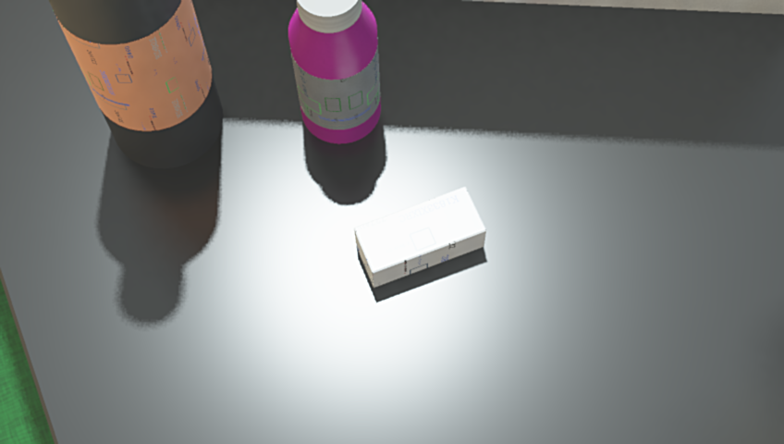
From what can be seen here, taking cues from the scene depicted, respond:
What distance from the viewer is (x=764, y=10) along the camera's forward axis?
2.096 ft

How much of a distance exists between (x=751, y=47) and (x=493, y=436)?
0.867 feet

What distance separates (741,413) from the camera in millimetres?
543

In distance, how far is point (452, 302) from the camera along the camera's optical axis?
570mm

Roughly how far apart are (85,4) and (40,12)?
0.619 ft

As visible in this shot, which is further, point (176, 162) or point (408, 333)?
point (176, 162)

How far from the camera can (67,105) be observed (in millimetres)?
623

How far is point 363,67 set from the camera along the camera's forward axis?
1.817 ft

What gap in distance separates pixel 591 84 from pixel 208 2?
220 millimetres

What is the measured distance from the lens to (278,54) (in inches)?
24.99

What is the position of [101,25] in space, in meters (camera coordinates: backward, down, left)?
(-0.488, -0.084, 0.124)

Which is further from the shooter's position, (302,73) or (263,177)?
(263,177)

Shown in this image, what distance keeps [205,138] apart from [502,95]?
16.1cm

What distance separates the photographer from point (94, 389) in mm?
554

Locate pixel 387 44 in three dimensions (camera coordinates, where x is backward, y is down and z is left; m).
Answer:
(-0.636, -0.098, 0.002)

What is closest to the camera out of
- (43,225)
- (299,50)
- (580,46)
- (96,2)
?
(96,2)

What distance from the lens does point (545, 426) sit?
0.54 metres
